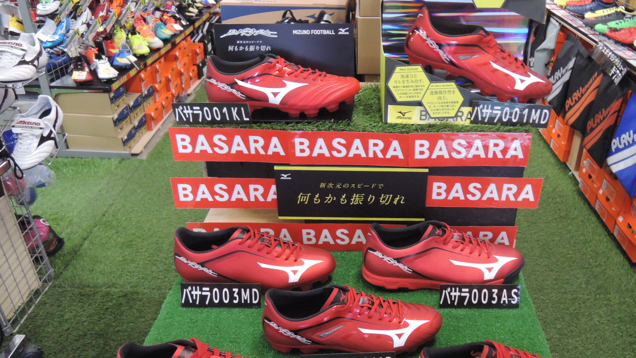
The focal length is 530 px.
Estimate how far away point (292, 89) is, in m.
0.901
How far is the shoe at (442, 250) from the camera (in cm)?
93.1
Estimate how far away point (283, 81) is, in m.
0.901
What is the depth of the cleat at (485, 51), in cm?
92.0
